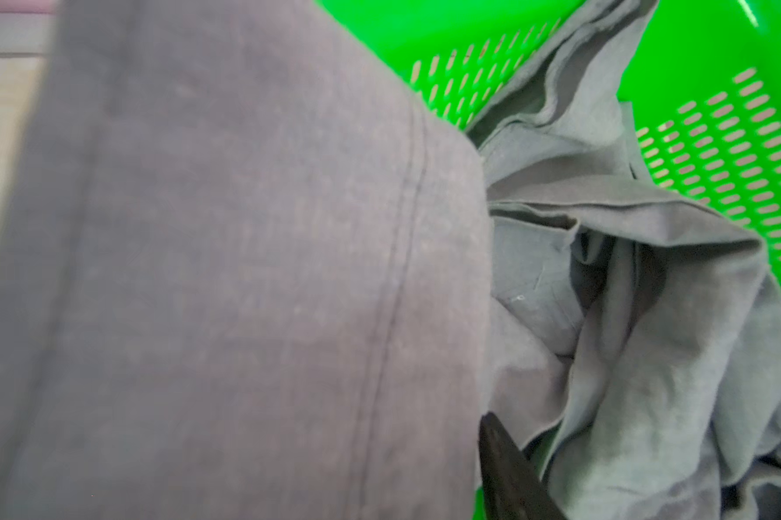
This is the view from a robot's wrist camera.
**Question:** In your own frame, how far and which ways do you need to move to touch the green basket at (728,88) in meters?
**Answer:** 0.197m right, 0.097m up and 0.147m forward, gripper frame.

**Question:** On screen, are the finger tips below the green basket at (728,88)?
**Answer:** Yes.

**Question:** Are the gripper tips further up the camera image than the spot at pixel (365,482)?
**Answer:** Yes.

